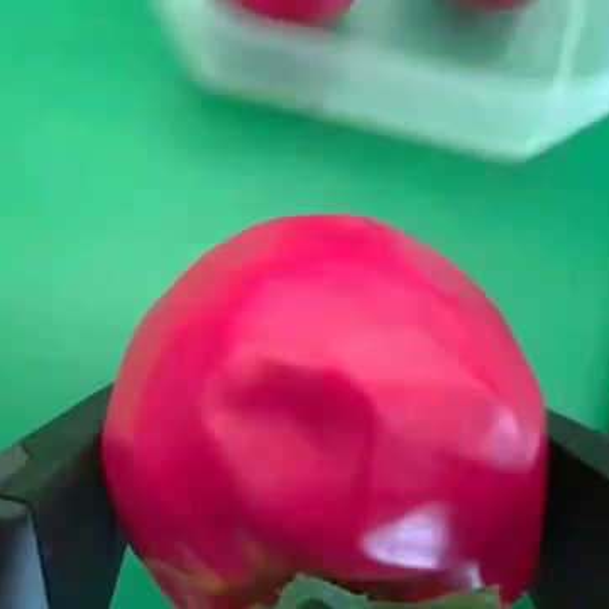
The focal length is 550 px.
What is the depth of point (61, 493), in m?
0.07
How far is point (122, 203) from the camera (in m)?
0.25
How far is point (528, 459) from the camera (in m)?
0.07
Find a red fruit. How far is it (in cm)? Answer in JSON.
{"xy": [327, 425], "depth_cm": 6.1}
